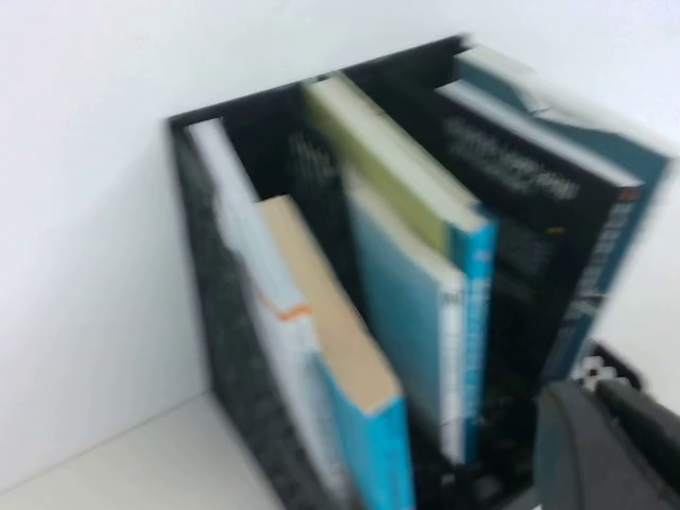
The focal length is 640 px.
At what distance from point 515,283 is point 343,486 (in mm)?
211

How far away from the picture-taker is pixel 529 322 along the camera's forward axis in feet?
1.669

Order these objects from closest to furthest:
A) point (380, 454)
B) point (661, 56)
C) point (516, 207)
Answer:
1. point (380, 454)
2. point (516, 207)
3. point (661, 56)

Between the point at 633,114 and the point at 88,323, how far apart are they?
66.7cm

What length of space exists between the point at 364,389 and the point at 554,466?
0.231 metres

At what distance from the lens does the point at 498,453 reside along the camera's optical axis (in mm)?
515

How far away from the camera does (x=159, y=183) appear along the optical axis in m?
0.456

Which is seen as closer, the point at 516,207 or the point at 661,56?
the point at 516,207

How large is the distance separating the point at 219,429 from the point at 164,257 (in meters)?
0.180

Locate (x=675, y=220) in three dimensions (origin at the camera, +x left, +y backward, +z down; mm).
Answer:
(-469, -896, -60)

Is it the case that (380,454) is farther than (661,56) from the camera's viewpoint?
No

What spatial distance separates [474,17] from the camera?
54.2 centimetres

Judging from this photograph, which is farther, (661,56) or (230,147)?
(661,56)

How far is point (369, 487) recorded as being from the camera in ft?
1.233

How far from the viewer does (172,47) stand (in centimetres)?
40.7

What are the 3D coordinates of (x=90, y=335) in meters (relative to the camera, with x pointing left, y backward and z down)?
(0.187, -0.493, 0.055)

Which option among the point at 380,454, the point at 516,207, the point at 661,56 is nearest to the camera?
the point at 380,454

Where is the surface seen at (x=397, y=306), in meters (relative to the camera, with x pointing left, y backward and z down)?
(-0.042, -0.435, 0.029)

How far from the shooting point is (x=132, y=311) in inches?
19.86

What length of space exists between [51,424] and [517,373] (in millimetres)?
382

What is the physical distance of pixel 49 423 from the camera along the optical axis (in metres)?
0.517

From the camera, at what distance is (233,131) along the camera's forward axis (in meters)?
0.451

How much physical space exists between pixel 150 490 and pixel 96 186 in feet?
0.853
